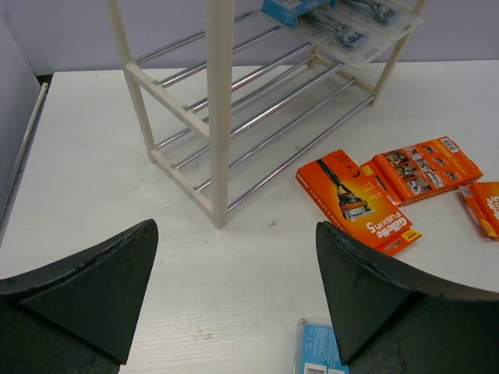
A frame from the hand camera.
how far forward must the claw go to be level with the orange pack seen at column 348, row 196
About 8.8 inches.
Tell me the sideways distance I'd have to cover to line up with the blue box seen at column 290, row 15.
Approximately 2.4 inches right.
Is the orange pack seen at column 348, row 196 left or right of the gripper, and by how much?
6.4 inches right, more or less.
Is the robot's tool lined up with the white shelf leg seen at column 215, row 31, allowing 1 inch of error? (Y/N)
N
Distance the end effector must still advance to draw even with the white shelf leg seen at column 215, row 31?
Roughly 5.5 inches ahead of the tips.
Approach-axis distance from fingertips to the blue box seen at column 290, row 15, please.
The blue box seen at column 290, row 15 is 15.6 inches ahead.
